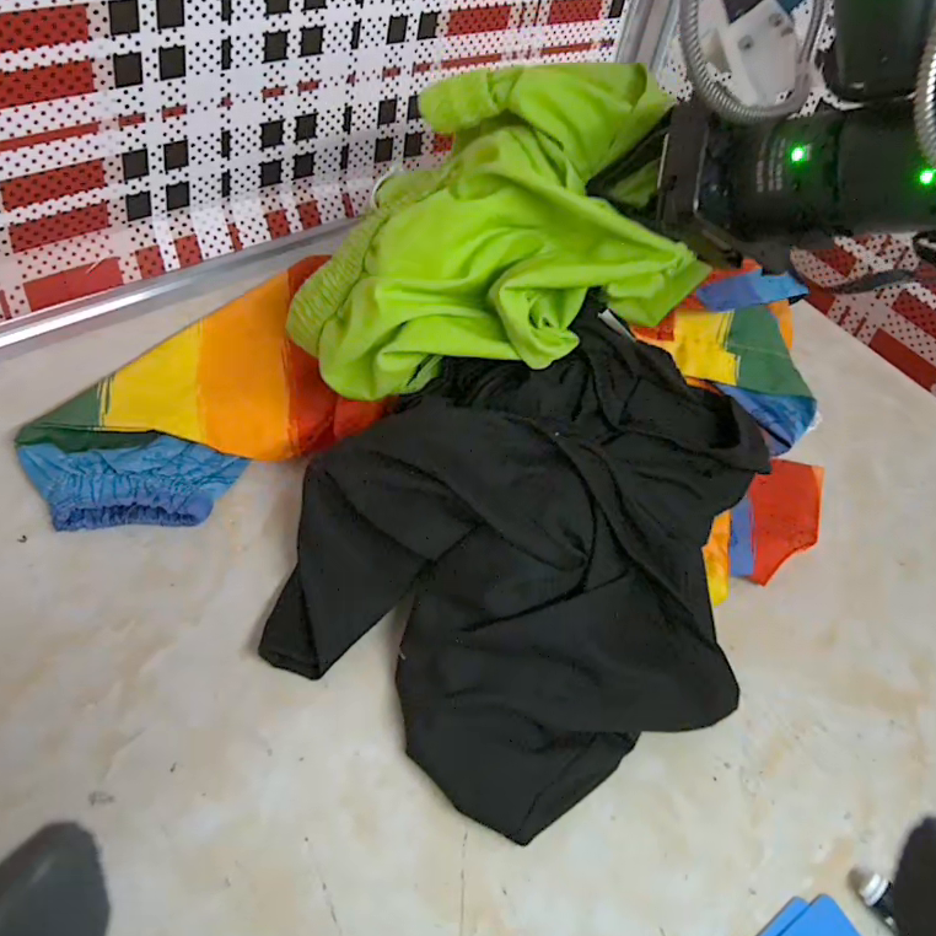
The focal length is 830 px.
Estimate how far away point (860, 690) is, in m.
0.50
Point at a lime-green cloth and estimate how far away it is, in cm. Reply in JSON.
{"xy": [484, 245], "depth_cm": 47.5}
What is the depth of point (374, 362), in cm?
48.8
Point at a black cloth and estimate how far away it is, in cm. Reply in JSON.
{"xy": [533, 495], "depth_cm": 43.3}
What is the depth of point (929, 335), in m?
0.74
